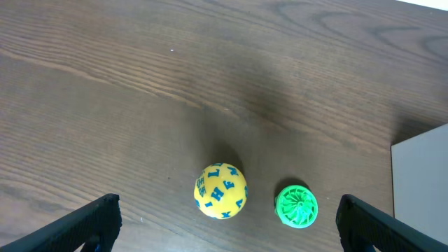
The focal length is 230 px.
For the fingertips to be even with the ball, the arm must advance 12.7 cm.
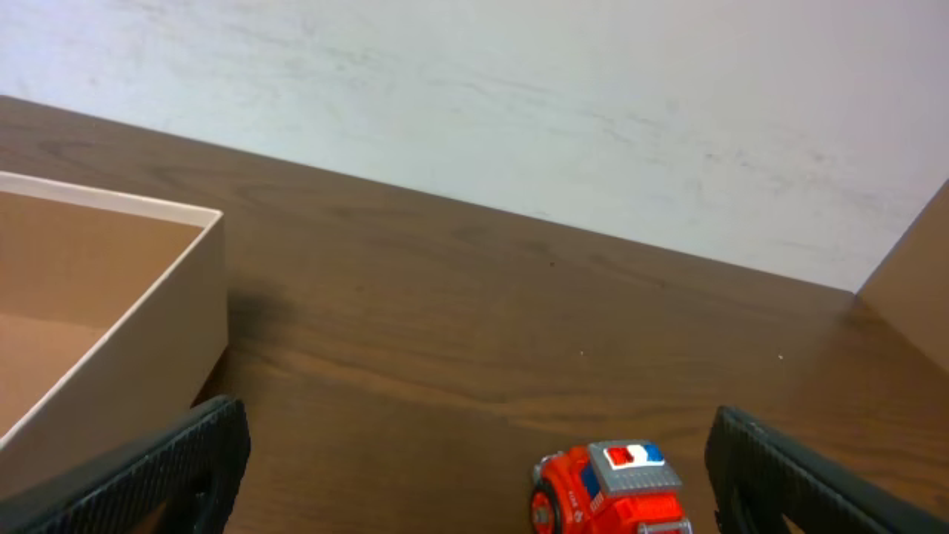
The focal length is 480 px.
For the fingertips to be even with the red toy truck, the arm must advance 8.6 cm.
